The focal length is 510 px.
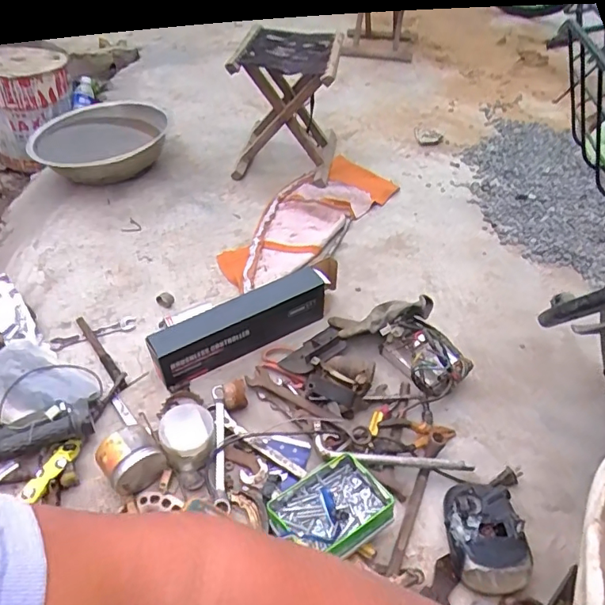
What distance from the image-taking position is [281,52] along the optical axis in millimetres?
1209

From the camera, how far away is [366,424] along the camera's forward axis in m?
0.83

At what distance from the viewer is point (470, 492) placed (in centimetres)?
75.5

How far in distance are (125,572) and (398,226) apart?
1099 mm

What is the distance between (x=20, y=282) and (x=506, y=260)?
1.06 m

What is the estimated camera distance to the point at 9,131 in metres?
1.42

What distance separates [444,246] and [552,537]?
644 millimetres

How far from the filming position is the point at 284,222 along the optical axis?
3.897 ft

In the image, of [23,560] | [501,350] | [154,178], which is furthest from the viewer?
[154,178]

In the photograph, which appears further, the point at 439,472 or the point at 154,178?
the point at 154,178

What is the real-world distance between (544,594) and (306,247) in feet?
2.50

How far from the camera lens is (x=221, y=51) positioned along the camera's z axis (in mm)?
1528

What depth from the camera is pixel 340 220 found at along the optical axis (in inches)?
46.91

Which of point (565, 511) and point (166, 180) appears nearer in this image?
point (565, 511)

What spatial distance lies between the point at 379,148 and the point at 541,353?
29.76 inches

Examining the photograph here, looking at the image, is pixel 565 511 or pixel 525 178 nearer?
pixel 565 511

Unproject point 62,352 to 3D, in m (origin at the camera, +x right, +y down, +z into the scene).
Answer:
(-0.447, 0.094, 0.946)

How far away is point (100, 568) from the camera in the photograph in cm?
19.5

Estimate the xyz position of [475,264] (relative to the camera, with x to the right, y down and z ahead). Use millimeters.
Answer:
(386, -84, 1136)

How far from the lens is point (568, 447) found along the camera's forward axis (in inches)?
33.17

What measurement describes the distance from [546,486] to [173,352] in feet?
2.09

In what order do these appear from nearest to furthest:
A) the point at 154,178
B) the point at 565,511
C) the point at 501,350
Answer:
1. the point at 565,511
2. the point at 501,350
3. the point at 154,178

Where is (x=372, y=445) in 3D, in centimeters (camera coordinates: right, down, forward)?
(11.2, 22.8, 81.3)
